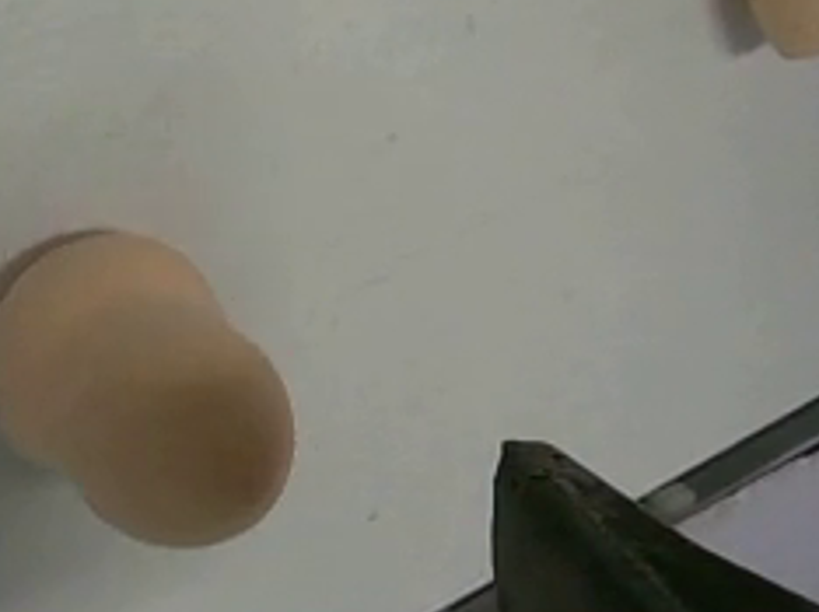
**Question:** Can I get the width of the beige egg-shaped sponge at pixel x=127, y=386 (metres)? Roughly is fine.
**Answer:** 0.03

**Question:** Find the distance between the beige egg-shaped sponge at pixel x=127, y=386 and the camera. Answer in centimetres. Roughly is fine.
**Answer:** 19

